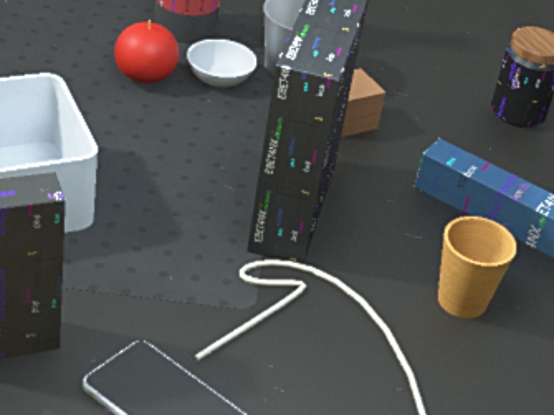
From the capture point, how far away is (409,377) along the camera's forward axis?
104.9 centimetres

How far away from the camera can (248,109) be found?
134.4 cm

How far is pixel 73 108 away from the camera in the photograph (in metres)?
1.158

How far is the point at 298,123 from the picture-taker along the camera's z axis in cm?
105.1

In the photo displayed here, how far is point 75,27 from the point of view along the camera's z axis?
1.429 metres

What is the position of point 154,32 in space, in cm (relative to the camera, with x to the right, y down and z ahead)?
(-13.5, -19.6, 132.4)

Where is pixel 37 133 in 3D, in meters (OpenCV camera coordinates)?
(-0.243, -0.077, 1.236)

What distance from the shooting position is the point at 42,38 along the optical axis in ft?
4.594

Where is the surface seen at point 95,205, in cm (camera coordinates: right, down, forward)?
(-17.6, -0.3, 118.3)

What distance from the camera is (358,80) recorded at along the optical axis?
1328 mm

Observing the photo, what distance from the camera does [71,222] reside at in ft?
3.752

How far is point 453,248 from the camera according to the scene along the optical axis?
3.699 feet

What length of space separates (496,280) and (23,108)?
0.501 metres
